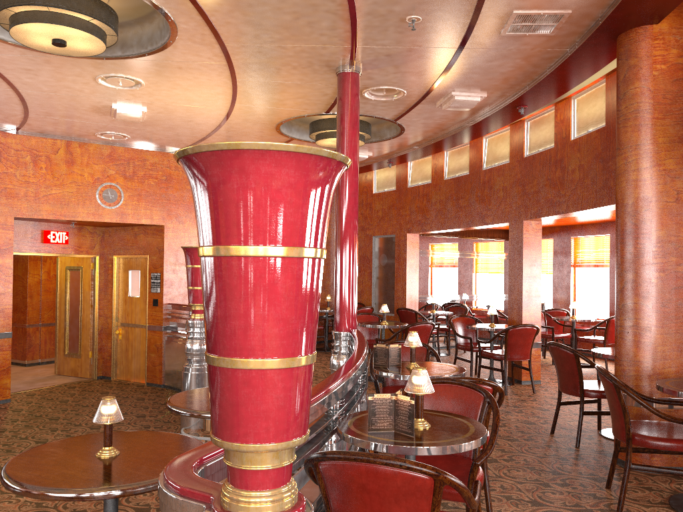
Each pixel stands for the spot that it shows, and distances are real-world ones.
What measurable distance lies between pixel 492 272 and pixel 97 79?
803 cm

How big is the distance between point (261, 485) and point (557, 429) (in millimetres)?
4640

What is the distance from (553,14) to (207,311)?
3849 mm

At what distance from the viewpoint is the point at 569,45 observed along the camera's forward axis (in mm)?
4699

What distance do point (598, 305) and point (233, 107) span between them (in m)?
6.95

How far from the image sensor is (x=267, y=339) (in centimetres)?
119

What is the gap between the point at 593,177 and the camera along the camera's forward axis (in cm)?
598

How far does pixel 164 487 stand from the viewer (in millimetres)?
1431

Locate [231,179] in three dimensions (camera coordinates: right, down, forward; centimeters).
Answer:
(-22, -17, 117)

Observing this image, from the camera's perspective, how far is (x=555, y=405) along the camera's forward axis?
6.22 meters

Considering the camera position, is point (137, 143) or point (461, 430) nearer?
point (461, 430)

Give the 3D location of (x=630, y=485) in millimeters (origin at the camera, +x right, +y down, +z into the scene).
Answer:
(1903, 1454, 3892)

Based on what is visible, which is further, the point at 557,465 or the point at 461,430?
the point at 557,465

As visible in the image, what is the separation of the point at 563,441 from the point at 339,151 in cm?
311

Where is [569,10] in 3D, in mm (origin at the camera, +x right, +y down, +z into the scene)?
(1573, -1754, 4084)

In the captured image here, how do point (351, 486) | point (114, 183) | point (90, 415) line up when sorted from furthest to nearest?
point (114, 183), point (90, 415), point (351, 486)

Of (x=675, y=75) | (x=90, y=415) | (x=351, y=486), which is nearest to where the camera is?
(x=351, y=486)

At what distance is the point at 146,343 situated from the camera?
9.07 meters

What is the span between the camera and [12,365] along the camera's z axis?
35.2 ft

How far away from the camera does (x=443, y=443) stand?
2281 mm

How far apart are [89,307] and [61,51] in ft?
19.3

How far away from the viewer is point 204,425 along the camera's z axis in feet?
20.0

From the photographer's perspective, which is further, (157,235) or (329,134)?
(157,235)
